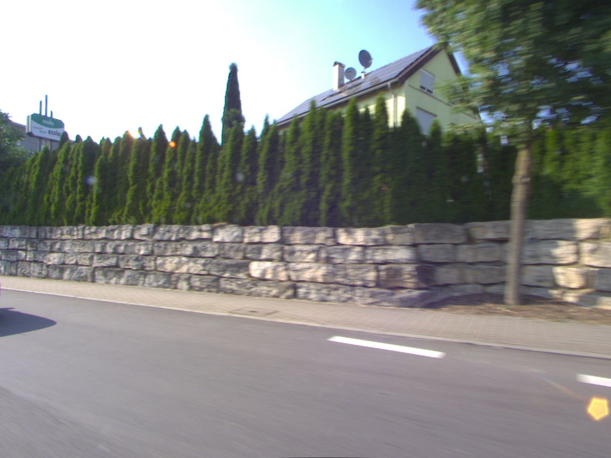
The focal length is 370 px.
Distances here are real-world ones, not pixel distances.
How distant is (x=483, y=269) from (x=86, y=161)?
552 inches

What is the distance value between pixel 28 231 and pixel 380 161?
47.8 ft

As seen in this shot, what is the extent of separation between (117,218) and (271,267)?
694 centimetres

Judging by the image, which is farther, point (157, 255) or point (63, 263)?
point (63, 263)

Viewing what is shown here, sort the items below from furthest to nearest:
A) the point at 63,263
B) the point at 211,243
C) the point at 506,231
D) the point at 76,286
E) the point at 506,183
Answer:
1. the point at 63,263
2. the point at 76,286
3. the point at 211,243
4. the point at 506,183
5. the point at 506,231

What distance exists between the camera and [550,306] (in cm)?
710

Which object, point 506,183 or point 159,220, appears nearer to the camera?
point 506,183

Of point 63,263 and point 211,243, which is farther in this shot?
point 63,263

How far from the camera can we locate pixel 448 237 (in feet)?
28.2

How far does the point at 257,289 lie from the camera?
949 cm

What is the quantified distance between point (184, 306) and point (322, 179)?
4439 millimetres

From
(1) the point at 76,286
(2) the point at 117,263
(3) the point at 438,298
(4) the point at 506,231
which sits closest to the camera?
(3) the point at 438,298

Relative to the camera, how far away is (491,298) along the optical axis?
794 cm

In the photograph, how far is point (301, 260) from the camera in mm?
9339

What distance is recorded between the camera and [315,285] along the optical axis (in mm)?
8707

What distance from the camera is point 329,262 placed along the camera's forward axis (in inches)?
354

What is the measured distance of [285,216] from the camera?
10.0 m

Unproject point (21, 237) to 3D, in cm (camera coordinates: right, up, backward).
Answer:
(-1153, -34, -1582)

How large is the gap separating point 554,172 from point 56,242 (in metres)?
16.2

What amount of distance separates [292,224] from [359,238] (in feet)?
6.60

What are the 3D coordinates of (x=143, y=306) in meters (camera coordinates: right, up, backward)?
(-3.49, -1.62, -8.28)

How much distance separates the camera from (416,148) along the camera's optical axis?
9.08 metres

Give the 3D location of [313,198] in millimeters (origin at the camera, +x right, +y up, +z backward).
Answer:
(220, 759, -9784)
